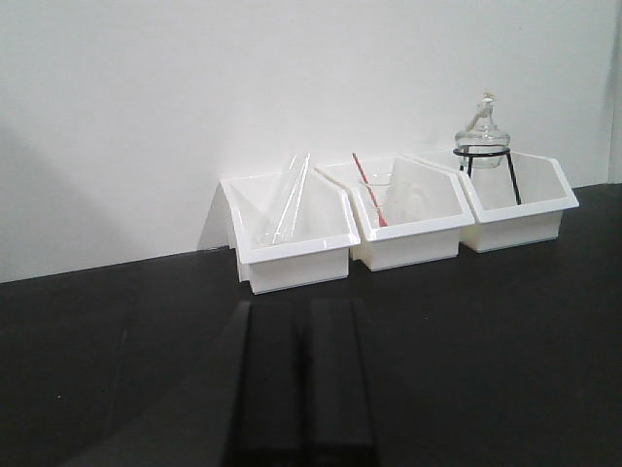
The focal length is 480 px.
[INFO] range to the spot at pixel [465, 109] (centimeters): 85
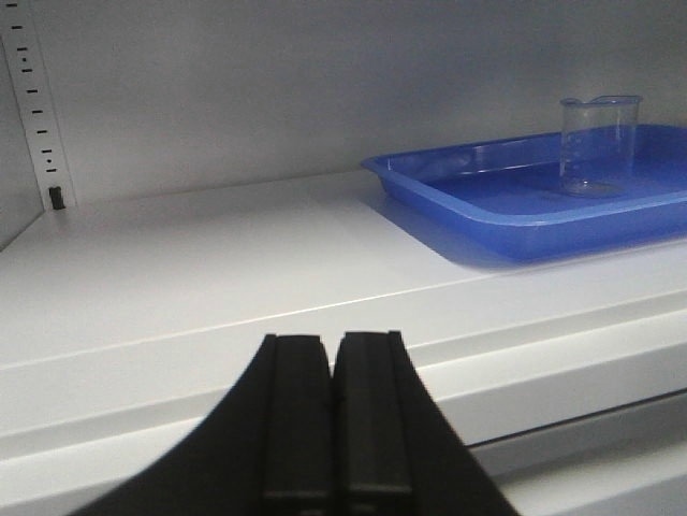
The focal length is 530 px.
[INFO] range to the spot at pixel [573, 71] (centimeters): 67
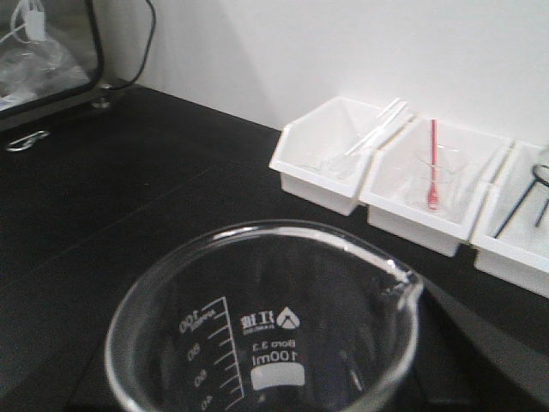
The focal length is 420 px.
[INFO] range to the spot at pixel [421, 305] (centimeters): 10
